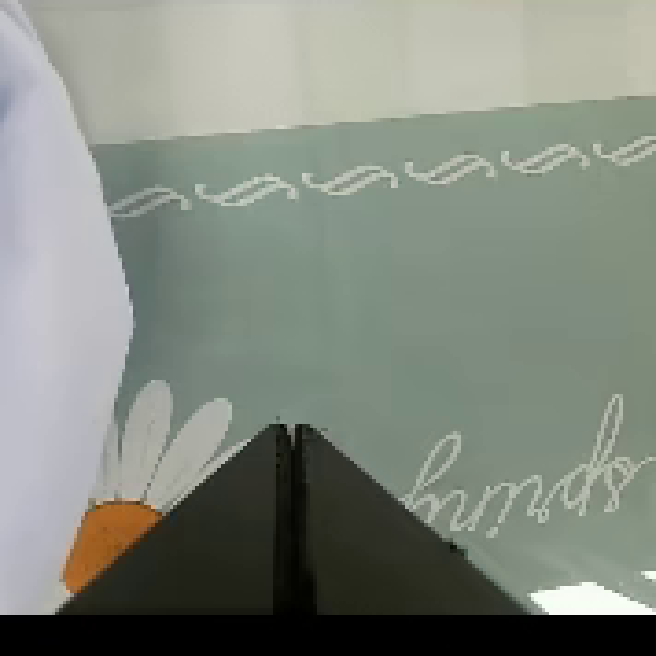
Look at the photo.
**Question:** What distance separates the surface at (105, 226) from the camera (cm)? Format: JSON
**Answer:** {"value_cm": 26.2}

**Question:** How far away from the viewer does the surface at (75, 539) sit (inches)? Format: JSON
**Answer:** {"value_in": 11.1}

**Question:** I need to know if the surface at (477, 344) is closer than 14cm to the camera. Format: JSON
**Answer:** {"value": false}

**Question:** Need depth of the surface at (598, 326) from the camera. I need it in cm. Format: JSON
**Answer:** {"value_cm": 31.6}

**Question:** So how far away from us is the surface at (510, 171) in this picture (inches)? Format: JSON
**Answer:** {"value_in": 11.7}

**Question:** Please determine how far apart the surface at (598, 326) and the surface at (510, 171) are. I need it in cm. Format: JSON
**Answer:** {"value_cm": 6.5}

